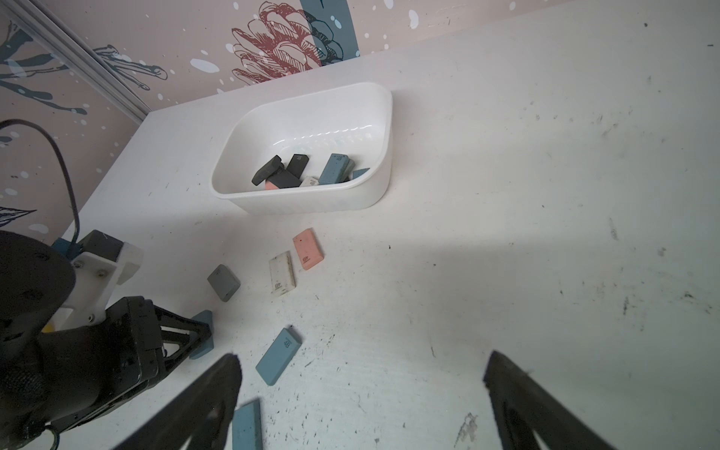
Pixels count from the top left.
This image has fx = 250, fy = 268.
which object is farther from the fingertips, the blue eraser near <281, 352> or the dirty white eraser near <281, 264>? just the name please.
The dirty white eraser
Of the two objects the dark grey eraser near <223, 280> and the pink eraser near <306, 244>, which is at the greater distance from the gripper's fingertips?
The dark grey eraser
